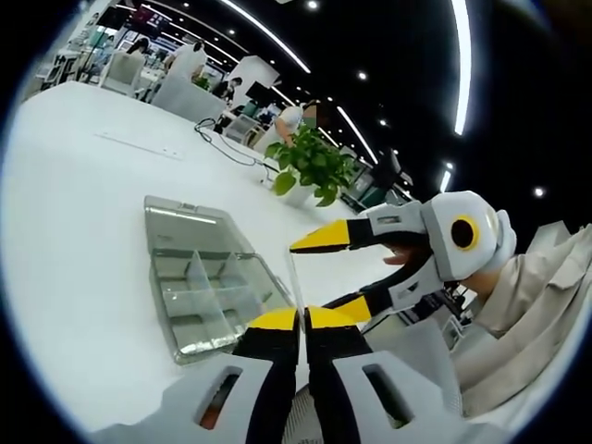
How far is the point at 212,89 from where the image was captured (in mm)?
3076

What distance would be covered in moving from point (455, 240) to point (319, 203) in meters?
0.62

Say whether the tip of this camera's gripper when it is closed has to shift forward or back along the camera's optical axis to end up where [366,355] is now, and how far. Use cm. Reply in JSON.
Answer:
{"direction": "back", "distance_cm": 6.1}

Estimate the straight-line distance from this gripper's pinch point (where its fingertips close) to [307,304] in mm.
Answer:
234

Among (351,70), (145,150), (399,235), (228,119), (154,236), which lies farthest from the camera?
(351,70)

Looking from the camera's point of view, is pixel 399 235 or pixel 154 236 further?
pixel 154 236

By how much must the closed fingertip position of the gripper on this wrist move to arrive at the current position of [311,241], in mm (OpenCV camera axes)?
(4, -43, 31)

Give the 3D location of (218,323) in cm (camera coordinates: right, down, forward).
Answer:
(-7.7, 9.7, 15.4)

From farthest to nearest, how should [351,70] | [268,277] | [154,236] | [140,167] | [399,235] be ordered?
[351,70]
[140,167]
[268,277]
[154,236]
[399,235]

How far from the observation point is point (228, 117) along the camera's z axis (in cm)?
277.6

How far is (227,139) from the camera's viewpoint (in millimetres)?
1035

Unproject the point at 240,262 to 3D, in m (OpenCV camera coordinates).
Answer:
(-0.086, 0.058, 0.263)

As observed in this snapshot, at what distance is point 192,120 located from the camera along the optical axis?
92.7cm

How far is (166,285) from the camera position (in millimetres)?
178

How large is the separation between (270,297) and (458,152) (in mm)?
4328

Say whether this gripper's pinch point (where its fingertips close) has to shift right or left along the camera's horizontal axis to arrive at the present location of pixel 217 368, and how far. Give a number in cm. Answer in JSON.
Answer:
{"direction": "left", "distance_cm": 3.1}

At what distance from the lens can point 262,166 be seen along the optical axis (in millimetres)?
982

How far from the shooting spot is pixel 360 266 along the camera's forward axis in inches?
27.56

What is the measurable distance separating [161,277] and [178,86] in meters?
1.11

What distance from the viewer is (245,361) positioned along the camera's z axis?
0.05 meters

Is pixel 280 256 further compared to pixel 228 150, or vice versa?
pixel 228 150

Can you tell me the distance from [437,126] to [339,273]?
387.5cm

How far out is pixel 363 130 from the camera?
5183 millimetres

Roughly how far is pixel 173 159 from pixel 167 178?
0.12 metres

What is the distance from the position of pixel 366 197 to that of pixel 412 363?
204.4 cm

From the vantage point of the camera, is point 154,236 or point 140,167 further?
point 140,167

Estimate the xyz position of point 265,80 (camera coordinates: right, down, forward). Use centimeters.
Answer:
(-100.1, -405.9, 448.1)
